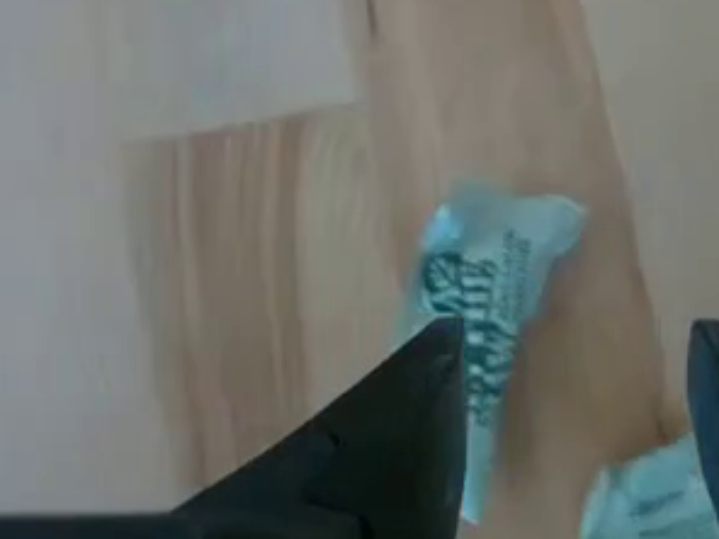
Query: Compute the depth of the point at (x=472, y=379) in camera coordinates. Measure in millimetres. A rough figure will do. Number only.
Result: 130
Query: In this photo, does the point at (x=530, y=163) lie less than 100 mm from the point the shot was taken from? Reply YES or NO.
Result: NO.
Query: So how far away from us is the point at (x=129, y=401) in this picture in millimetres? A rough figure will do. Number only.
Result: 143
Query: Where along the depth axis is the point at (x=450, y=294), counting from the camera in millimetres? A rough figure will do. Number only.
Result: 131
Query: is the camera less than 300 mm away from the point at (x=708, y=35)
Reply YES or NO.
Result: YES.
